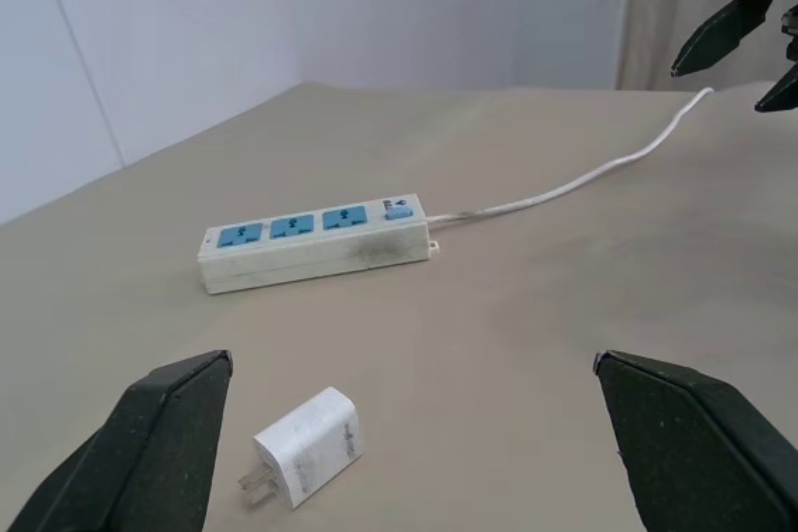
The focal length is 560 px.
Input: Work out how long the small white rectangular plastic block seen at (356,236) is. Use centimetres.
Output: 16.3 centimetres.
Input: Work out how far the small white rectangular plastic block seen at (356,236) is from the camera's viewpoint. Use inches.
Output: 15.5 inches.
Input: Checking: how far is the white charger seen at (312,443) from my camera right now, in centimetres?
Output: 24.1 centimetres.
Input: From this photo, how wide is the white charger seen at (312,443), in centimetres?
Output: 3.6 centimetres.
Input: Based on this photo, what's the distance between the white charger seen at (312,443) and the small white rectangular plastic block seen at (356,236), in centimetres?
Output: 19.3 centimetres.
